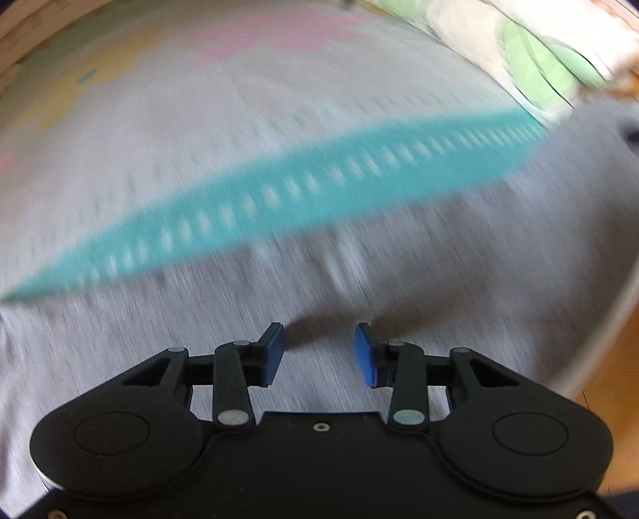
Tell me the distance between the camera and the flat grey pants @ (166, 313). (in metres) Answer in a sentence. That's 0.157 m.
Tell me the distance between the camera and pixel (110, 303). (in metres) Answer in a sentence. That's 0.157 m.
Tell me the distance between the camera and pixel (445, 54). (in metres) Answer in a sentence. That's 0.319 m.
Tell me the distance between the camera and pixel (248, 189). (in metres) Answer in a sentence. That's 0.196 m.
Tell me the distance between the camera and pixel (170, 387). (in metres) Answer in a sentence. That's 0.072 m.
